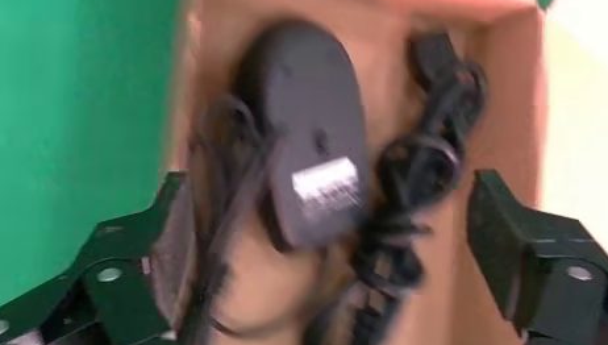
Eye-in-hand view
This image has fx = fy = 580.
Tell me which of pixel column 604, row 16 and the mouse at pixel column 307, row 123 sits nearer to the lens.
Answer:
mouse at pixel column 307, row 123
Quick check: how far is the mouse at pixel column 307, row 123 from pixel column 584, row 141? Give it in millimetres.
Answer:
206
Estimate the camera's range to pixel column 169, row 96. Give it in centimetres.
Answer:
25.2
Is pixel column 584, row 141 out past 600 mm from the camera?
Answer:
No
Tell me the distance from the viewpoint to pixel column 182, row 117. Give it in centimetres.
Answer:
23.3
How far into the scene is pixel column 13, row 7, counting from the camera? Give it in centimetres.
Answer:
22.8
